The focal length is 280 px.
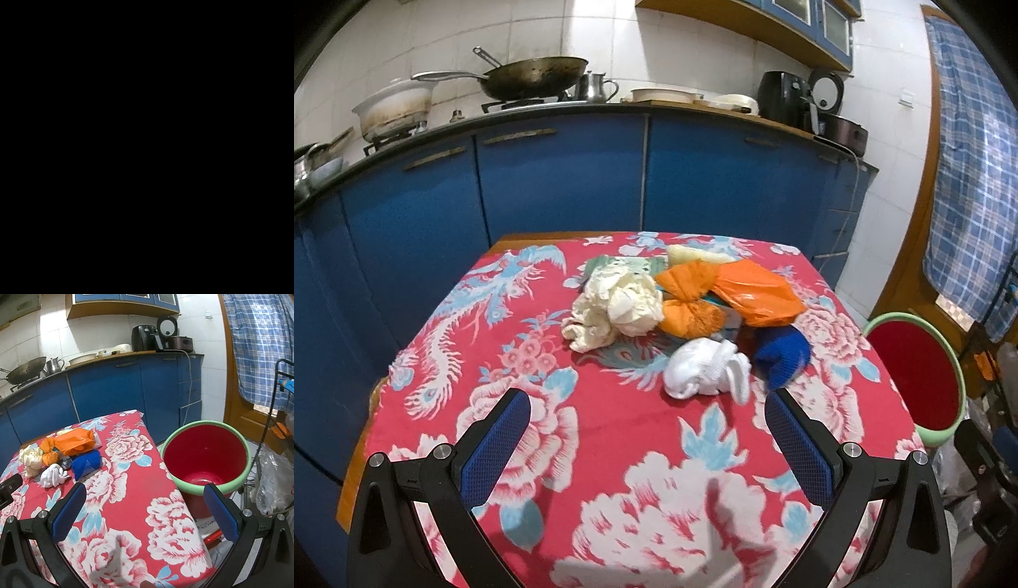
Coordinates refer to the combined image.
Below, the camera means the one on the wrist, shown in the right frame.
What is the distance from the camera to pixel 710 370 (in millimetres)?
205

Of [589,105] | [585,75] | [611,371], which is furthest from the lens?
[585,75]

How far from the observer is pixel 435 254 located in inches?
19.49

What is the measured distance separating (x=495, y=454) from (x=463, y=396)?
0.594ft

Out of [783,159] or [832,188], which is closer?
[783,159]

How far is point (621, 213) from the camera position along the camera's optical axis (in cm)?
66.0

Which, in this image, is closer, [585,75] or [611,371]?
[611,371]

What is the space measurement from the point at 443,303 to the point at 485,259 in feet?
0.405

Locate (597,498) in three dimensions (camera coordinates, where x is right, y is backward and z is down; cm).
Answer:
(-3.5, -15.5, 12.7)

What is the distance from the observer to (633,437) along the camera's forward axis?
19.5 cm

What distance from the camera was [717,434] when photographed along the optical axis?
0.197 meters

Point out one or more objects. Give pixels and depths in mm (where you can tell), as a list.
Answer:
- white wall tiles (548, 31)
- flowered tablecloth (637, 457): 182 mm

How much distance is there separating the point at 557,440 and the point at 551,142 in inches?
22.06

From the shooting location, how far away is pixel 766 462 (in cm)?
17.5

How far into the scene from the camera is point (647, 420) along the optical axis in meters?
0.208

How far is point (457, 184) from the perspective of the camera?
0.441 meters

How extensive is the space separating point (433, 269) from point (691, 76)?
1214mm

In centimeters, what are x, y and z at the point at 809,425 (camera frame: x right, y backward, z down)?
(5.4, -7.8, 3.9)
